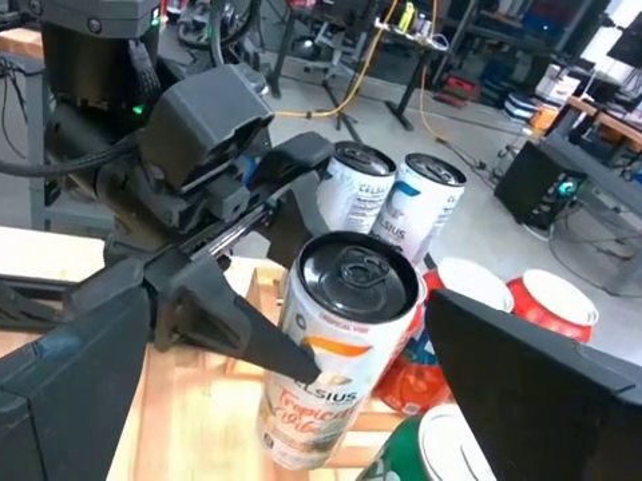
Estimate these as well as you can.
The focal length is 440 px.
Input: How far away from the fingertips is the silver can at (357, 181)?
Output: 23.2 centimetres
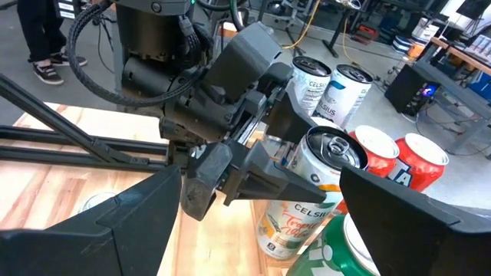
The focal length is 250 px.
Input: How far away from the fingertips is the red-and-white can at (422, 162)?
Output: 27.2 centimetres
